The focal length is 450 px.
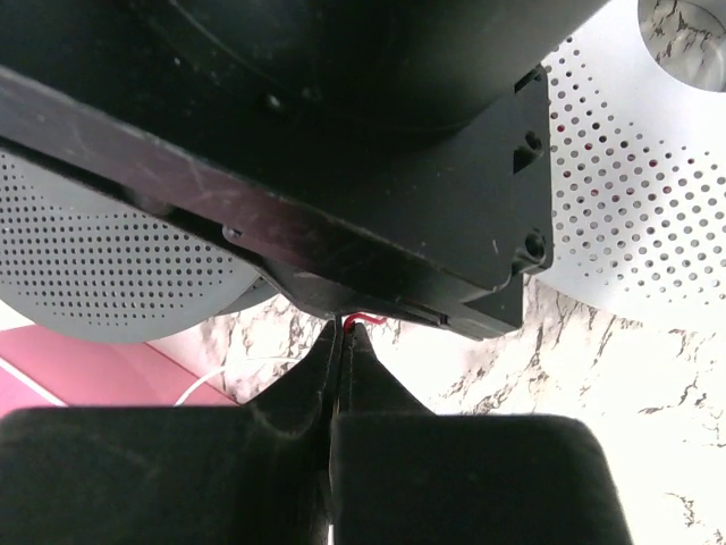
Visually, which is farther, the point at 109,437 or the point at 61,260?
the point at 61,260

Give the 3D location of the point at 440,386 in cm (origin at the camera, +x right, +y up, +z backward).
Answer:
(3.8, -5.5, -22.6)

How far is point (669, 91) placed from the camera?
0.437 ft

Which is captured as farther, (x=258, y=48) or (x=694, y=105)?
(x=694, y=105)

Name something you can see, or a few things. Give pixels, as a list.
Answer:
- cable [361, 316]

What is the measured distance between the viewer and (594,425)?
211mm

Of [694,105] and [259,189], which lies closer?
[259,189]

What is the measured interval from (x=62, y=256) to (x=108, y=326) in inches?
1.44

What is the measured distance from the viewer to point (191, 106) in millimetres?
42

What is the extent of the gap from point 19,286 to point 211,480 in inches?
8.67

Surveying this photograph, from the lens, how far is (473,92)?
47 mm

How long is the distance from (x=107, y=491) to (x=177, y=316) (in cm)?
16.1

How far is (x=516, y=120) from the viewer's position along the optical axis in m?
0.073

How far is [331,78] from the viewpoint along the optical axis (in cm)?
4.4

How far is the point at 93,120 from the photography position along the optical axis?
39mm

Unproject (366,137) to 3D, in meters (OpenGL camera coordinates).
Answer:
(0.000, 0.016, -0.051)

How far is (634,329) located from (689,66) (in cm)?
11.6

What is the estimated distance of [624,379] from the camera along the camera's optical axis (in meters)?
0.206
